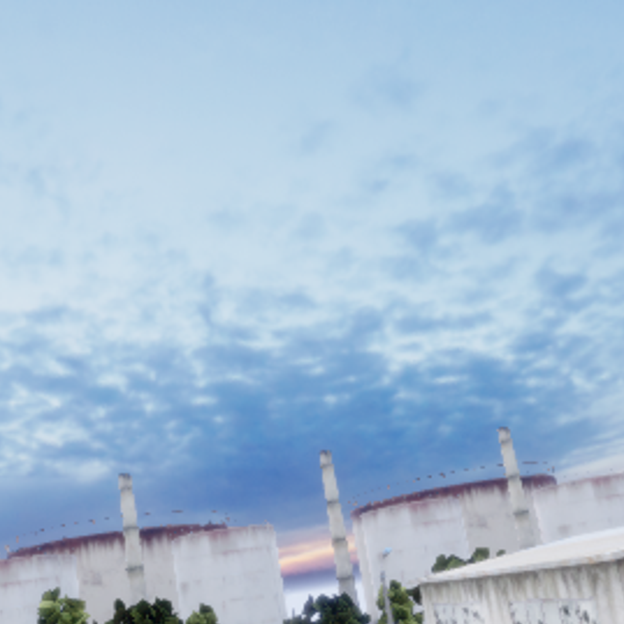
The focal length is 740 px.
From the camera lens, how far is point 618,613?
60.1 ft

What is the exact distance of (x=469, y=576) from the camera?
26459 mm

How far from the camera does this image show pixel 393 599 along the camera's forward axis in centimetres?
6157

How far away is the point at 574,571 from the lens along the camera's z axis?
20319 mm

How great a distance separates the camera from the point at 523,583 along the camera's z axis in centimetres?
2328

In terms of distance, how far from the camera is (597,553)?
1920 cm
